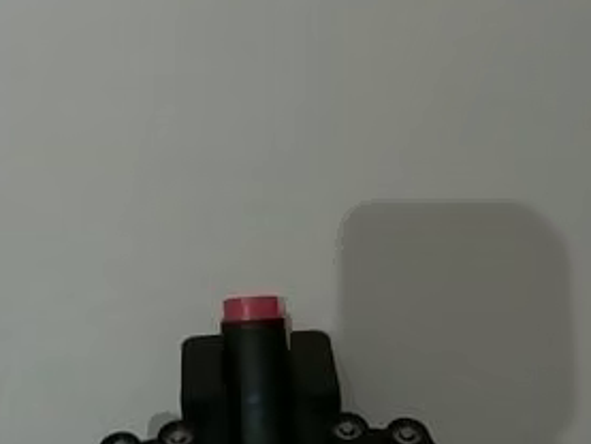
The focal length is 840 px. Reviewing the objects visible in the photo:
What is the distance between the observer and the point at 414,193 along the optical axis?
208mm

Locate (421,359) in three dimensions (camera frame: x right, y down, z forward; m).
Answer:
(0.029, 0.031, 0.202)

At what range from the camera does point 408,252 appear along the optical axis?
20.6 centimetres

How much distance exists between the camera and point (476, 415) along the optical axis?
0.20 metres

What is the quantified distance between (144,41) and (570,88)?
10.9 centimetres

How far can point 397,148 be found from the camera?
8.26 inches

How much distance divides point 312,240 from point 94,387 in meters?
0.06

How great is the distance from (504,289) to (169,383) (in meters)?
0.08

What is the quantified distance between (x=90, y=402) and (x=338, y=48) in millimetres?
104

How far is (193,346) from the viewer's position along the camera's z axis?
0.516ft

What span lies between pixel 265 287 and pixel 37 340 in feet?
0.18

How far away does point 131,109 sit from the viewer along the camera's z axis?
206 mm

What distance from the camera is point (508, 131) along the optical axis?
0.698ft

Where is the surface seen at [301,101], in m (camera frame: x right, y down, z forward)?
(0.001, -0.030, 0.210)

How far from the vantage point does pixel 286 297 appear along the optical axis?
7.95 inches

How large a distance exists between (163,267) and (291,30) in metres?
0.07

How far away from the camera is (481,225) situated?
0.21 metres

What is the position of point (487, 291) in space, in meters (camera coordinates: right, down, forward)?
(0.045, 0.016, 0.206)
